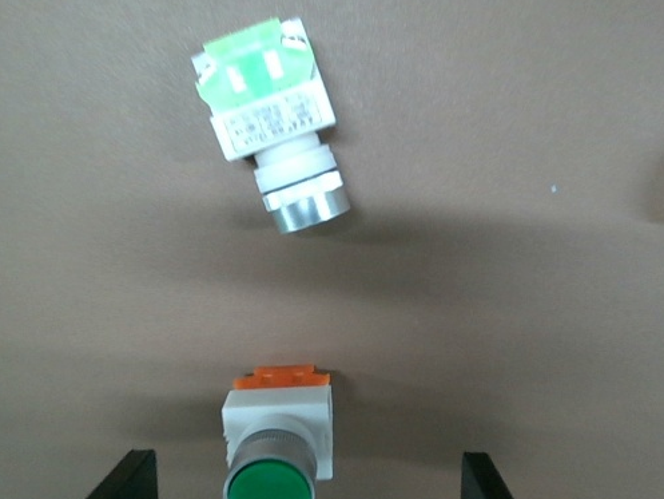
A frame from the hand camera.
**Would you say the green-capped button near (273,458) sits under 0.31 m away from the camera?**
yes

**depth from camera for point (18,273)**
0.197 m

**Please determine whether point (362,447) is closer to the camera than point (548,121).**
no

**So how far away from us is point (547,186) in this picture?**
0.189 m

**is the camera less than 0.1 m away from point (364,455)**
no

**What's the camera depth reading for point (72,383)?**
0.206 m

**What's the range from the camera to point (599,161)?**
0.187 m

